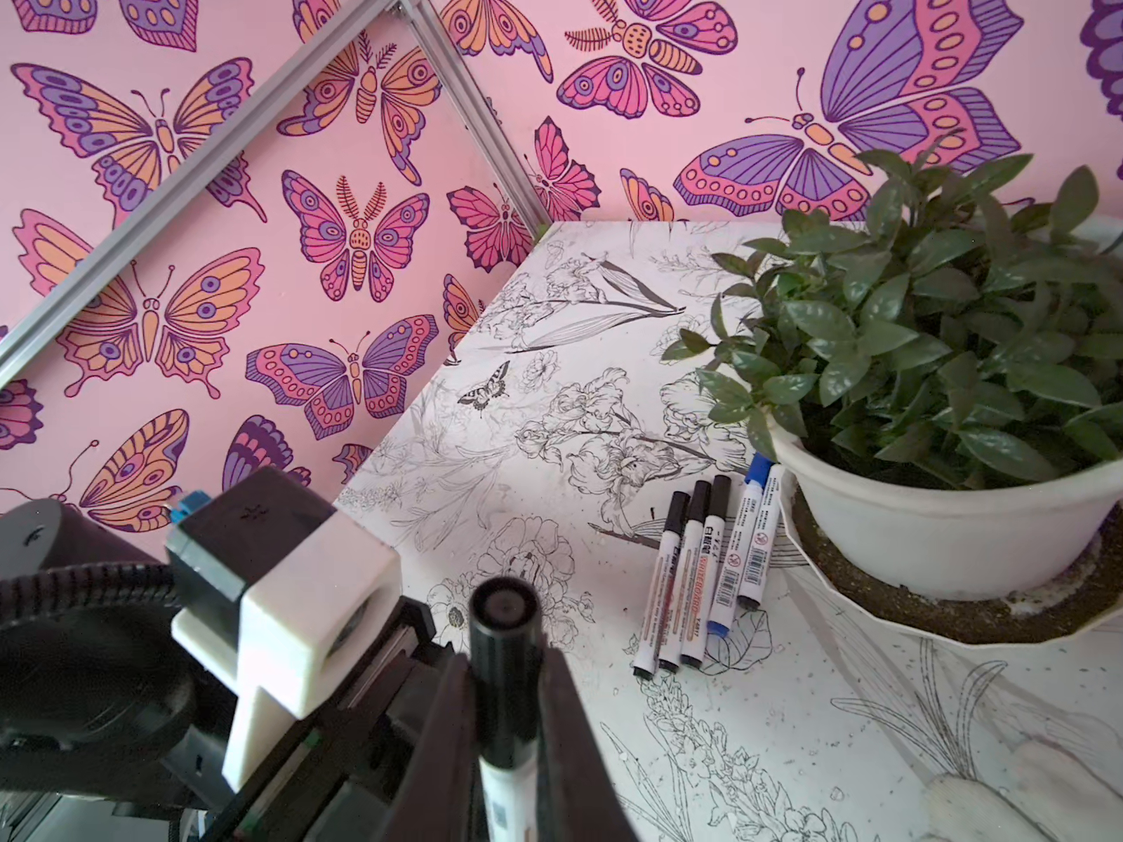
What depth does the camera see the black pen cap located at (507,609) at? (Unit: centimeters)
8.3 centimeters

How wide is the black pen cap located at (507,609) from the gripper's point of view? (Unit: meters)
0.012 meters

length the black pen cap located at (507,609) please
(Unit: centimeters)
3.5 centimeters

